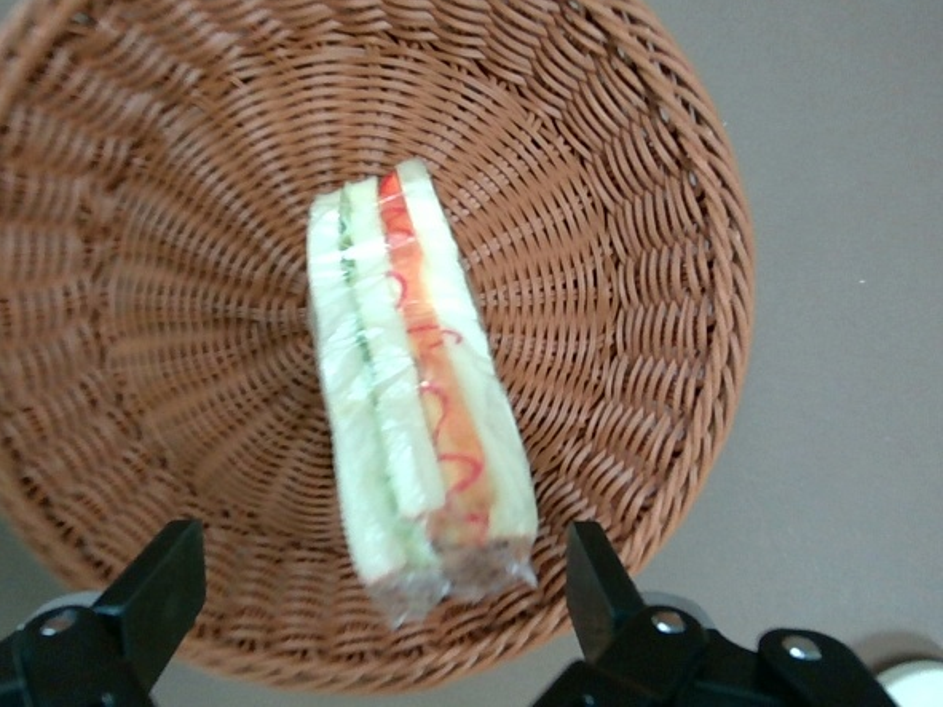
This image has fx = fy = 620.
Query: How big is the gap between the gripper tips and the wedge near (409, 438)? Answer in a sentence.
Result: I'd put it at 1.0 in.
